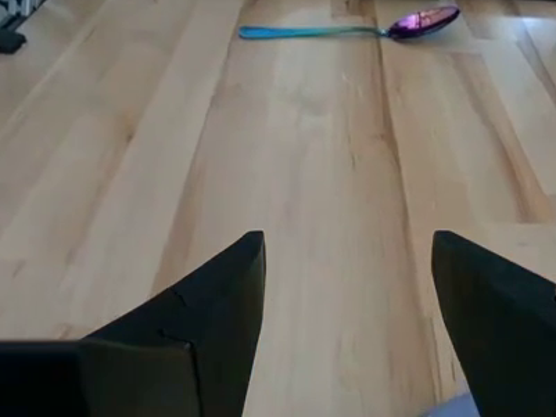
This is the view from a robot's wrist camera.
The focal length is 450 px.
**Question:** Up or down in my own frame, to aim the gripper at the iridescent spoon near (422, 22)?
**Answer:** up

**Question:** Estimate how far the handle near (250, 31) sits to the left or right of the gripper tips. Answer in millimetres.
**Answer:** 70 millimetres left

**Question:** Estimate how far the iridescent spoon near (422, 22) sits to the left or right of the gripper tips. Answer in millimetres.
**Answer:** 90 millimetres right

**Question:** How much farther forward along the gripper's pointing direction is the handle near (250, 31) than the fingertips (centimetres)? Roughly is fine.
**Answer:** ~34 centimetres

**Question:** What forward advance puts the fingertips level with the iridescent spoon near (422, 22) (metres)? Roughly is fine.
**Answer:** ~0.34 metres

